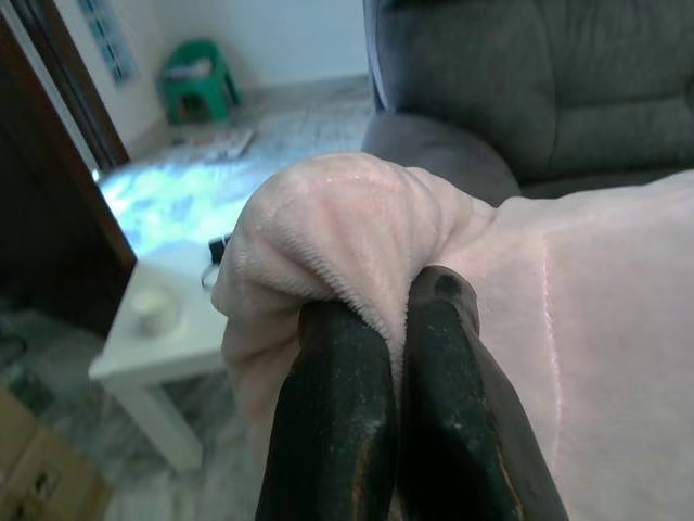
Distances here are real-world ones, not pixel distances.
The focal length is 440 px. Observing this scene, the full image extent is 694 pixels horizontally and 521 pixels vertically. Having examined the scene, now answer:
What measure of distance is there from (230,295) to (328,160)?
0.04 m

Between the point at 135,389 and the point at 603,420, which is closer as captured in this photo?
the point at 603,420

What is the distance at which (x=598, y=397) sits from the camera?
0.333 ft

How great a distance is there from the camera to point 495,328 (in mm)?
105

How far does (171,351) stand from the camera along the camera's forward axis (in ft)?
2.38

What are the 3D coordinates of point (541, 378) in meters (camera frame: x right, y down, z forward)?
(0.045, 0.028, 0.101)

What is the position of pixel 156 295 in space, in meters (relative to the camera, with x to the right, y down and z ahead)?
(-0.334, 0.066, 0.751)

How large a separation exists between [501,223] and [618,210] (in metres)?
0.04

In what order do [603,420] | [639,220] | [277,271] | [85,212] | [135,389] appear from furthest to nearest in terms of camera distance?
[85,212] > [135,389] > [639,220] > [603,420] > [277,271]

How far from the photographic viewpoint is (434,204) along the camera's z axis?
0.09 metres

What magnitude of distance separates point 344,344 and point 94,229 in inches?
38.28

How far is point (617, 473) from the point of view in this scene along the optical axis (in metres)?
0.09

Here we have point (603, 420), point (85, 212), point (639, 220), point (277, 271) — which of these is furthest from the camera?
point (85, 212)

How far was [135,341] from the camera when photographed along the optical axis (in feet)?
2.47

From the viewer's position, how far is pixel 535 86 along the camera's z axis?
30.65 inches

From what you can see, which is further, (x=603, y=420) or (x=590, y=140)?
(x=590, y=140)

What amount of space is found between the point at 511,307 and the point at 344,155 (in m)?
0.06

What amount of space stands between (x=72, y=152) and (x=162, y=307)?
35.5cm

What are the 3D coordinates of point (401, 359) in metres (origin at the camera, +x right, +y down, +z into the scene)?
(0.008, 0.015, 0.066)

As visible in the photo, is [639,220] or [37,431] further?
[37,431]

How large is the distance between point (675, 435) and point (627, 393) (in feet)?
0.04

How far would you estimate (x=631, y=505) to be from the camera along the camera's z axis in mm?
90

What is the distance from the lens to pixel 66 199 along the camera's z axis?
86.3cm
